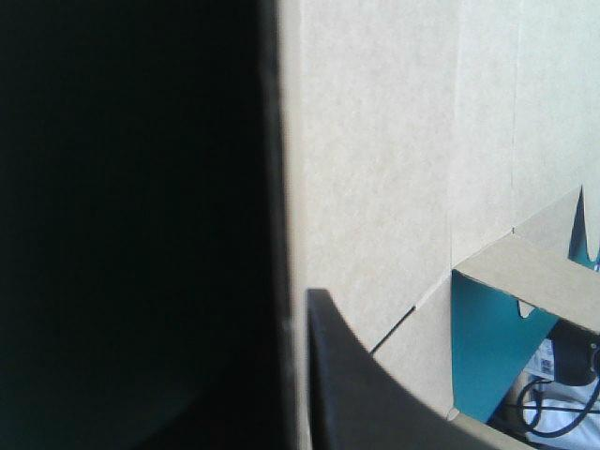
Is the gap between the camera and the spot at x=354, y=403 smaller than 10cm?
yes

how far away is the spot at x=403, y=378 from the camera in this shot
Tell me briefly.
I'd estimate 27.5cm.

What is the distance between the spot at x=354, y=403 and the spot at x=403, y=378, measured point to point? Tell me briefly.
22.5cm

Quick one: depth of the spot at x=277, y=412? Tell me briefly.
6.8cm from the camera.

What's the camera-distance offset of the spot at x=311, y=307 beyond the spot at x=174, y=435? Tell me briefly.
It's 4.2cm farther away.

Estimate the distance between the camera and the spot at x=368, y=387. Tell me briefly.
7.4cm.

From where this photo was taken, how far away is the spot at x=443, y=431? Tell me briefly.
It's 6.1cm away.

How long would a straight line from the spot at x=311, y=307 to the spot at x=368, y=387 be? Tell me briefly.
Roughly 3.2cm in a straight line.

